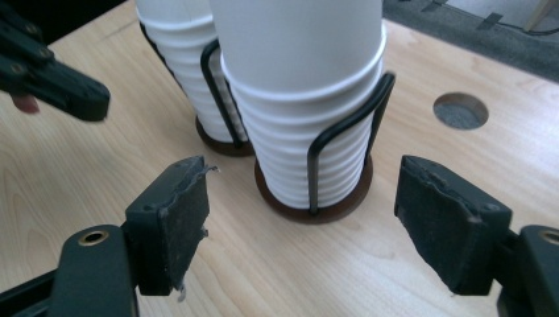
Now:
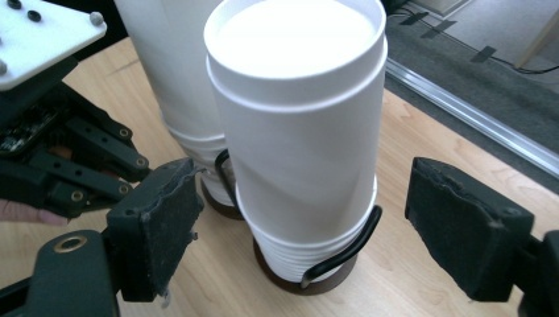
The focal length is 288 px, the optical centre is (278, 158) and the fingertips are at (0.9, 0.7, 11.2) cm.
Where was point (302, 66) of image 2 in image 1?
out of view
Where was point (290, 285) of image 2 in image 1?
[298, 213]
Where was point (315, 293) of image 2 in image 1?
[328, 221]
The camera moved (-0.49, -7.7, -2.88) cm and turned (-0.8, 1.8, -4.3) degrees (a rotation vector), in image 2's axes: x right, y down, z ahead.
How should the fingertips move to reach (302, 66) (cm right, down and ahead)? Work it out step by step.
In image 1: out of view, so can't triangulate
Depth ≈ 8.9 cm
Right of the camera = (x - centre x) · depth / focal length = (302 - 278) · 8.9 / 288 = 0.7 cm
Down from the camera = (y - centre y) · depth / focal length = (66 - 158) · 8.9 / 288 = -2.8 cm
From the fingertips = (right, down, depth) - fingertips = (0.7, -2.8, 8.9) - (0.9, 0.7, 11.2) = (-0.2, -3.5, -2.3) cm
Would the fingertips close on that exact spot? no
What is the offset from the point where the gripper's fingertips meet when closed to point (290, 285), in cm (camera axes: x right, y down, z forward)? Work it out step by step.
In image 1: (298, 213)
Lens distortion: small
Without the rotation = (298, 213) rotated by (0.8, -1.8, 4.3) degrees = (285, 210)
Parallax in y = 210 - 285 = -75 px
Pixels from centre = 210 - 158 = 52 px
Depth = (focal length · move down - pixels from centre · move ahead) / parallax = (288 · (-7.7) - 52 · (-2.88)) / (-75) = (-2217.6 - (-149.76)) / (-75) = -2067.84 / (-75) = 27.6 cm
Right of the camera = (x - centre x) · depth / focal length = (290 - 278) · 27.6 / 288 = 1.2 cm
Down from the camera = (y - centre y) · depth / focal length = (285 - 158) · 27.6 / 288 = 12.2 cm
From the fingertips = (right, down, depth) - fingertips = (1.2, 12.2, 27.6) - (0.9, 0.7, 11.2) = (0.3, 11.5, 16.4) cm
Would the fingertips close on that exact spot? no
